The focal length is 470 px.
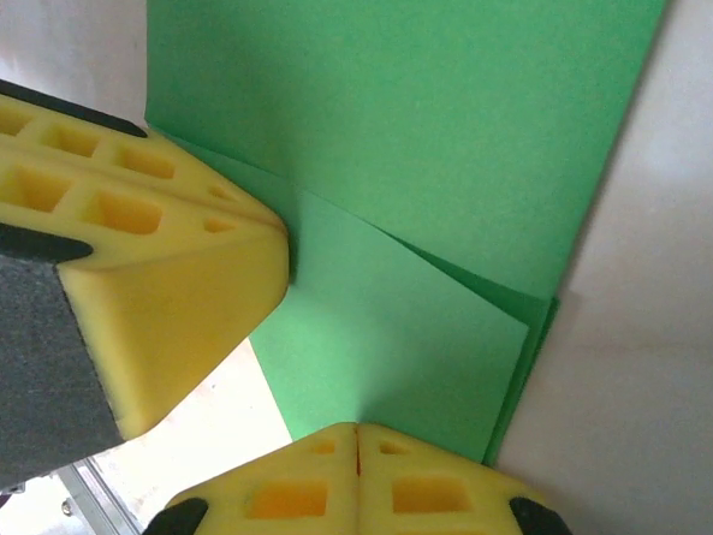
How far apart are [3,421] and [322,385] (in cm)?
5.3

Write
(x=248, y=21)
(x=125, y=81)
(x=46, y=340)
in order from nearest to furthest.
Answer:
(x=46, y=340), (x=248, y=21), (x=125, y=81)

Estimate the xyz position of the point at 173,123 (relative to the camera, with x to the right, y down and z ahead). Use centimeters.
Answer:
(-4.2, -3.3, 10.7)

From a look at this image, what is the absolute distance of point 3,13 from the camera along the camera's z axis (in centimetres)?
15.7

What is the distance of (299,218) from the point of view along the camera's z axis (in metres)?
0.087

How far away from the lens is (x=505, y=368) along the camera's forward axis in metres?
0.068

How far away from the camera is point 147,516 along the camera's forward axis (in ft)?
0.659

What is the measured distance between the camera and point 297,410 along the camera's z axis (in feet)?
0.341

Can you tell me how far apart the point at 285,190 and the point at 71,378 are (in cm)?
4.6

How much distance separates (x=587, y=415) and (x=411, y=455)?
0.092ft

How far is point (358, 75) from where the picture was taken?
7.2 cm

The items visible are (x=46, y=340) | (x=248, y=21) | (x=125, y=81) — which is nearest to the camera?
(x=46, y=340)

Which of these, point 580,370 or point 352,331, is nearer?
point 580,370

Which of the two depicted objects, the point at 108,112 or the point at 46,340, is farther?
the point at 108,112

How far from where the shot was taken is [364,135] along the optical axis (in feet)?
0.241

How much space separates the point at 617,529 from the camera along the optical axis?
0.063 metres

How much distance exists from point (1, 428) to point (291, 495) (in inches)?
1.69

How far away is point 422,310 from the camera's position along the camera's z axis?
0.245ft

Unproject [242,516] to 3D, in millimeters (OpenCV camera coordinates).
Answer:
(-15, 32, 61)

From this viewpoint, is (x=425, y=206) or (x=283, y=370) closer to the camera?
(x=425, y=206)

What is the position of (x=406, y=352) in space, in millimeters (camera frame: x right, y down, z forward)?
(8, 14, 79)

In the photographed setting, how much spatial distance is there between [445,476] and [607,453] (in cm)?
2.3
